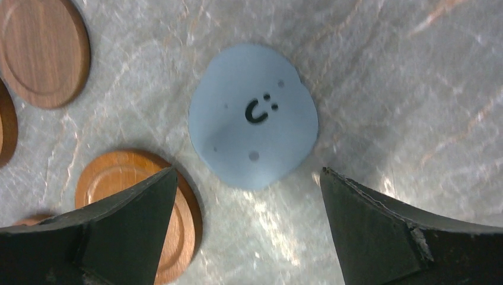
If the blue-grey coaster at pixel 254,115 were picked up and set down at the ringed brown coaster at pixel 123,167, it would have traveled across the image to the left.
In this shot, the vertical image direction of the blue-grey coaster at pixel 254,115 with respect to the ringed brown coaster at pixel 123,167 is up.
